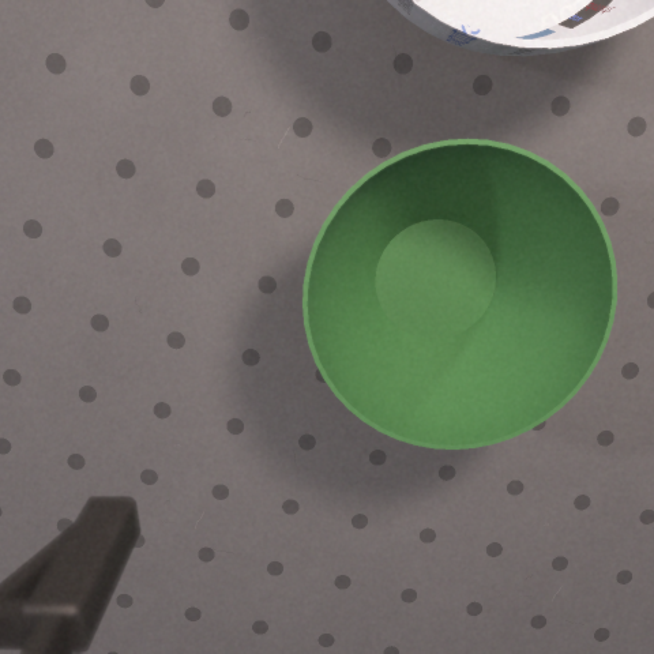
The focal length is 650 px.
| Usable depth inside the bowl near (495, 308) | 0.066 m |
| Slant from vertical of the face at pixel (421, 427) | 20 degrees |
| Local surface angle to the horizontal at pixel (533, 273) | 55 degrees |
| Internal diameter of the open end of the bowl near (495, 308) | 0.145 m |
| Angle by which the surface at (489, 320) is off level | 51 degrees |
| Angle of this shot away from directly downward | 13 degrees |
